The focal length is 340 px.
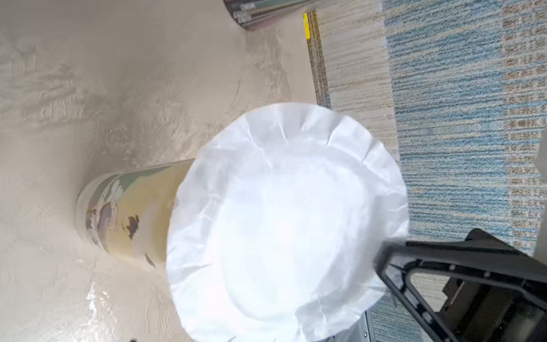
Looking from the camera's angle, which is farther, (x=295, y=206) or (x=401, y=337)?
(x=401, y=337)

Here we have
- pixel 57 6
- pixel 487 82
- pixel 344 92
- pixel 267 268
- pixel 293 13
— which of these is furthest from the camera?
pixel 344 92

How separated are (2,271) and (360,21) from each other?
0.526m

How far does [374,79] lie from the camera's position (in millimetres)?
545

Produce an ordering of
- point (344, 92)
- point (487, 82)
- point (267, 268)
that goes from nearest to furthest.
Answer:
point (267, 268), point (487, 82), point (344, 92)

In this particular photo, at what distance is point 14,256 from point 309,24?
0.483m

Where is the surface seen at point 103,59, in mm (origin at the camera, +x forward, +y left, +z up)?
(273, 136, 84)

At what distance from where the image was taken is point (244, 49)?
0.404 metres

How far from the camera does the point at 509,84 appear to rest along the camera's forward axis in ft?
1.432

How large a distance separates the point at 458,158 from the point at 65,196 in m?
0.494

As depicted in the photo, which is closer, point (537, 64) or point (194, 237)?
point (194, 237)

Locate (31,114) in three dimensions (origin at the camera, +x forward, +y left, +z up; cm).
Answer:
(23.3, 16.5, 3.6)

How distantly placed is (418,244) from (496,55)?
385 mm

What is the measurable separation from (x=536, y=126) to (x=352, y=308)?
1.345 feet

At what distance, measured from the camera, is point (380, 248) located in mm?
172

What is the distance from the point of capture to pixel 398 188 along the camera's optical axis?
167mm

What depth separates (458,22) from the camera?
45.5 cm

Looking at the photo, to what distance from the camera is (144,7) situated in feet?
0.993

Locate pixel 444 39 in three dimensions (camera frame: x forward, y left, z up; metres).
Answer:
(0.470, -0.239, 0.171)

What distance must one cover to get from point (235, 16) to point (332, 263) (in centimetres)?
31.8

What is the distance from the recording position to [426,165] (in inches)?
20.70

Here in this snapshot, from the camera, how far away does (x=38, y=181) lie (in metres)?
0.234

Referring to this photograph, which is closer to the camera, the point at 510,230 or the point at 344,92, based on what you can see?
the point at 510,230
